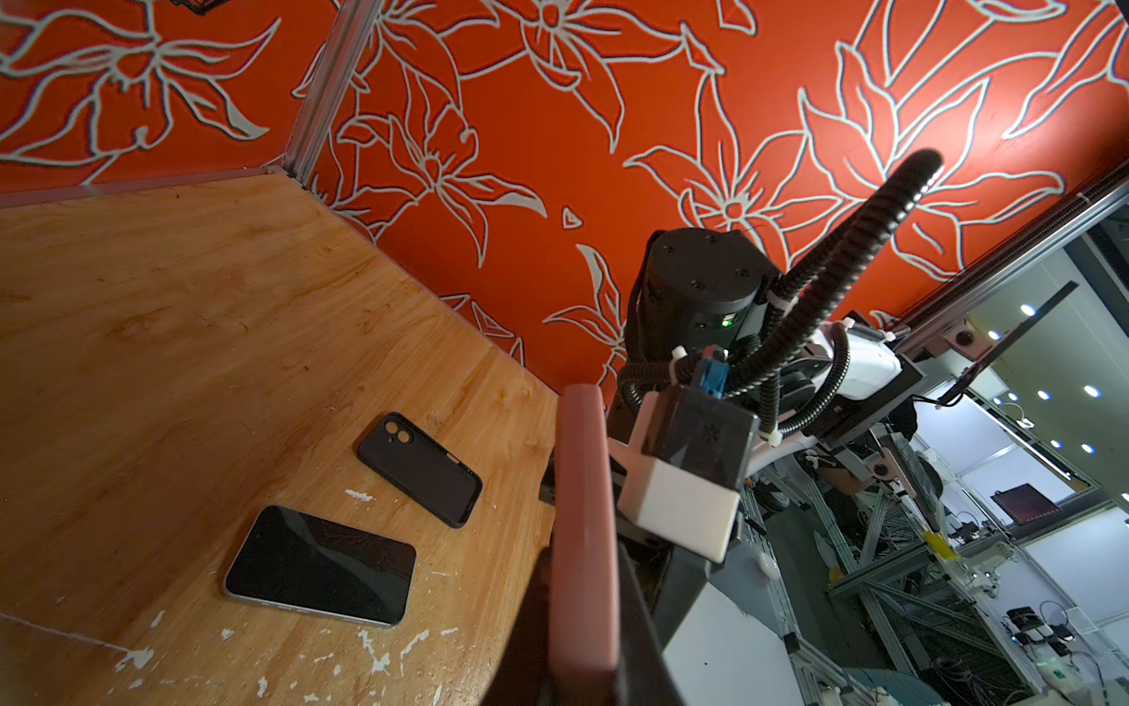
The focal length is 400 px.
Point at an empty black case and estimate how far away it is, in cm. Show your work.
Position in the image: (420, 468)
Endpoints: (370, 429), (474, 507)
Apparent size = √((474 - 370)² + (507 - 429)²) = 130 px
Physical size ≈ 15.6 cm
Distance from the camera = focal length · physical size / apparent size = 400 · 15.6 / 130 = 48.0 cm
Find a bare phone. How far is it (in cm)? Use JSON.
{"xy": [320, 566], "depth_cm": 35.3}
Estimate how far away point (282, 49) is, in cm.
56.8
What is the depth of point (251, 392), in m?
0.41
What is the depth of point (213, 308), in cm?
44.4
